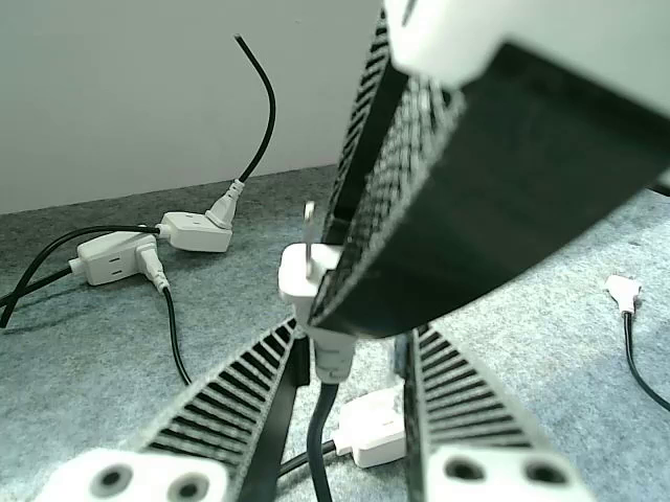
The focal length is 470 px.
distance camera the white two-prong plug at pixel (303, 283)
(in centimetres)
Approximately 10.1cm.

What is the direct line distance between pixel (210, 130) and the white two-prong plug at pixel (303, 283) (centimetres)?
Approximately 40.3cm.

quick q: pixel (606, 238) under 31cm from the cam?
Nope.

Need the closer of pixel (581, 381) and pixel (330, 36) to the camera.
Pixel (581, 381).

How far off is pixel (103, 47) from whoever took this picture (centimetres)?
Approximately 38.3cm.

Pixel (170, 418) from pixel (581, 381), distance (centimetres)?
Approximately 28.7cm.

